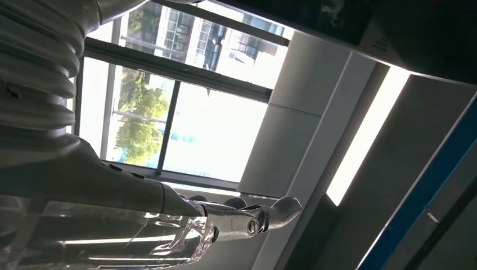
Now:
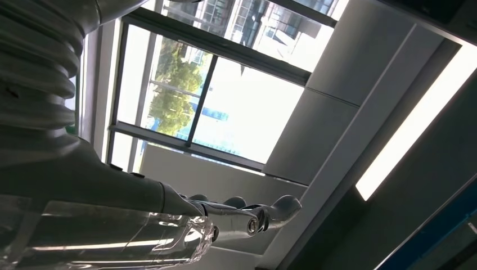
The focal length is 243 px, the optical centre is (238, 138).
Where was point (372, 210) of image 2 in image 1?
[344, 214]
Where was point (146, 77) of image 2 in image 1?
[108, 108]
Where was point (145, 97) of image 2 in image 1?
[109, 128]
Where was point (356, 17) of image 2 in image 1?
[306, 36]
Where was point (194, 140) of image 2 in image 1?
[165, 167]
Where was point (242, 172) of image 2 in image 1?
[218, 194]
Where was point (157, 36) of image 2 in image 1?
[117, 67]
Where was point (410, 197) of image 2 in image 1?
[377, 196]
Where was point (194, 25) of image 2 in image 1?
[155, 52]
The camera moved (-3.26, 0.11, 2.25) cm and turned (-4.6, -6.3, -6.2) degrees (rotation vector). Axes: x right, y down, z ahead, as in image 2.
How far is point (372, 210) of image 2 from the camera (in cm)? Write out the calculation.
Match in image 1: (344, 214)
Lens distortion: small
Without the rotation = (344, 214) rotated by (4.6, 6.3, 6.2) degrees = (366, 209)
Parallax in x = 366 - 372 = -6 px, too small to triangulate
Depth ~ 264.1 cm
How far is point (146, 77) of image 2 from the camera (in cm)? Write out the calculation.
Match in image 1: (108, 108)
Lens distortion: small
Without the rotation = (108, 108) rotated by (4.6, 6.3, 6.2) degrees = (144, 78)
Parallax in x = 144 - 146 = -2 px, too small to triangulate
Depth ~ 263.9 cm
